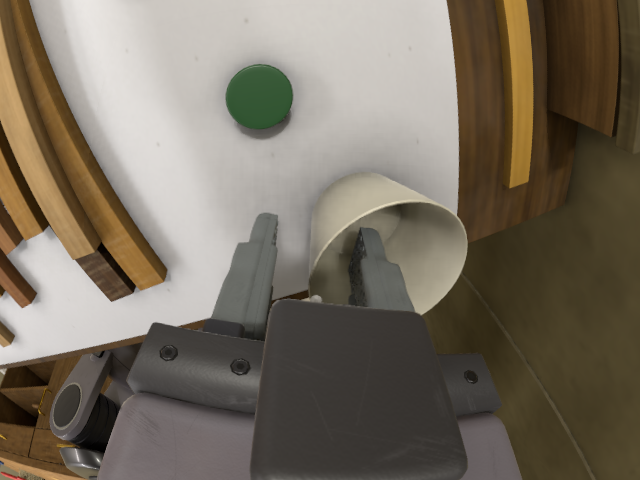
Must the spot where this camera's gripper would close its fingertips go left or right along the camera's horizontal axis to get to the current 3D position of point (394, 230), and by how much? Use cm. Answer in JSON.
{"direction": "right", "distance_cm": 5.4}

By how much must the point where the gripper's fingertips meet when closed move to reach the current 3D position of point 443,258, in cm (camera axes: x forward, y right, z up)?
(0.7, 7.4, -0.9)

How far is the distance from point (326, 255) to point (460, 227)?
0.088m

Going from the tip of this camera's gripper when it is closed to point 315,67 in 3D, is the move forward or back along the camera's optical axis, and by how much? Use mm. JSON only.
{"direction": "back", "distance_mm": 22}

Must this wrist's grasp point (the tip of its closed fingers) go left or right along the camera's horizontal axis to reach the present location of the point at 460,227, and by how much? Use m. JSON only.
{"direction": "right", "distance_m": 0.071}

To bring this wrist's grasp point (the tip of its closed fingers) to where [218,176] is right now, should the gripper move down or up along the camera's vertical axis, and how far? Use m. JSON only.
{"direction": "up", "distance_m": 0.037}

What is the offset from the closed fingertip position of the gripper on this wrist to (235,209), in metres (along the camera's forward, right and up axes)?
(0.015, -0.048, 0.020)

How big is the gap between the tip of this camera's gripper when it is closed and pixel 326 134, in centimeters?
6.0

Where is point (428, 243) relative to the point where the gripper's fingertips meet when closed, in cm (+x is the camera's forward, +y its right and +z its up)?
(1.7, 6.9, -0.1)

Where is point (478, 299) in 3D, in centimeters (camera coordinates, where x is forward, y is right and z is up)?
(48.8, 28.8, -10.8)

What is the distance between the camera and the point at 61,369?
940 millimetres

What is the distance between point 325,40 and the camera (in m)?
0.129

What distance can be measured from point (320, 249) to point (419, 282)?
82 mm

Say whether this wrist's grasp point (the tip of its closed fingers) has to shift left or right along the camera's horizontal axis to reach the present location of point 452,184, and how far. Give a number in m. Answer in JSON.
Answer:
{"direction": "right", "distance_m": 0.095}

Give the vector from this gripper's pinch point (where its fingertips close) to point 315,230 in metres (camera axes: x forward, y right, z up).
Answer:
(-0.006, 0.000, 0.006)

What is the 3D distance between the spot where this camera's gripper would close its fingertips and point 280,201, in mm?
37

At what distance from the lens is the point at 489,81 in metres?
0.153

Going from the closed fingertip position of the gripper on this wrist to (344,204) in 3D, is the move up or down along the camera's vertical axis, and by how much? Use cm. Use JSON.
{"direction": "up", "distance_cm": 1.8}

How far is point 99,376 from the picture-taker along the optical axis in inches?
14.79

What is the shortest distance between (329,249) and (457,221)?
0.300 feet
